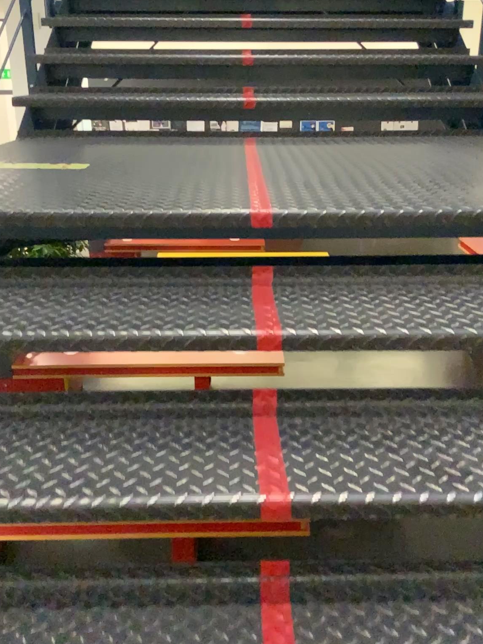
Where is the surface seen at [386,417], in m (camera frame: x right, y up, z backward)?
(0.28, -0.19, -1.31)

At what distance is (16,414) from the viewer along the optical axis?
1.32 metres

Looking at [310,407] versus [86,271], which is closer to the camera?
[310,407]

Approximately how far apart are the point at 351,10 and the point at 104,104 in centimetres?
149

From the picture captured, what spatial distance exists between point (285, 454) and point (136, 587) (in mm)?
335

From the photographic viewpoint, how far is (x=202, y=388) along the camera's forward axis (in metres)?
1.36

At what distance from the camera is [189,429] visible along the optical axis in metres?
1.28

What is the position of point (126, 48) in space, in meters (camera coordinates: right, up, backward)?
(-0.56, 1.35, -3.27)

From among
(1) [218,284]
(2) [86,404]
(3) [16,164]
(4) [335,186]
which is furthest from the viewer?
(3) [16,164]

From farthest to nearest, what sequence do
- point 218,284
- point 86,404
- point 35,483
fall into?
point 218,284 → point 86,404 → point 35,483

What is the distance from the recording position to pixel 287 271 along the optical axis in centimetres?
157

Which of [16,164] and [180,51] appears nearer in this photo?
[16,164]

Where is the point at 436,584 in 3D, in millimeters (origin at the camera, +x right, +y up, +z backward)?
(327, -440, -1132)

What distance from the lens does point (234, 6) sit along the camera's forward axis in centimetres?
358

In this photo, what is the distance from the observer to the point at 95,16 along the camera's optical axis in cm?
342

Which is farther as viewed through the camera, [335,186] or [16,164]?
[16,164]

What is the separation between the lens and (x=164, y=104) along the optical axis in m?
2.89

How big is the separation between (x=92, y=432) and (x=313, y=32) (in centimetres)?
284

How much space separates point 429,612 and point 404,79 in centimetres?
263

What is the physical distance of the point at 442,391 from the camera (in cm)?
137

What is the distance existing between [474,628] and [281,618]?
299 millimetres

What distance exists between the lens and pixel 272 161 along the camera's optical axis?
2139 mm

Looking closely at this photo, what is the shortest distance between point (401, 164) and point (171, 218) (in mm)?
897
